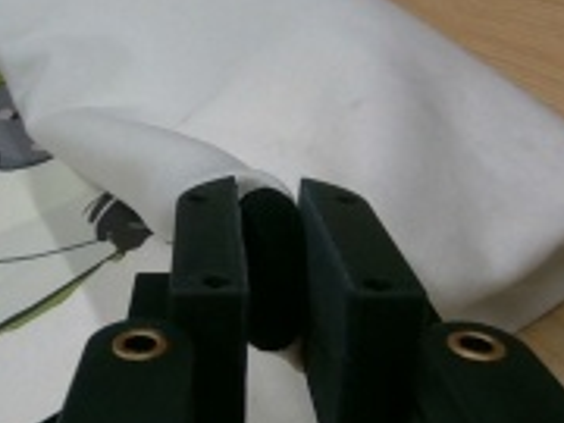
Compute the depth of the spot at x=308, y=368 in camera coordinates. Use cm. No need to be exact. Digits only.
9

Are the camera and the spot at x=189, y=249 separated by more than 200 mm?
no

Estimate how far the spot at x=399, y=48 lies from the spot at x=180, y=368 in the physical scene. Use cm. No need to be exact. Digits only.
12

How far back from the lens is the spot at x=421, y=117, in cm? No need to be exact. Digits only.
15

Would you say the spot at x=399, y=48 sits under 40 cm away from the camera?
yes

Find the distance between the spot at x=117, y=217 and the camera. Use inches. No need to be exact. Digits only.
8

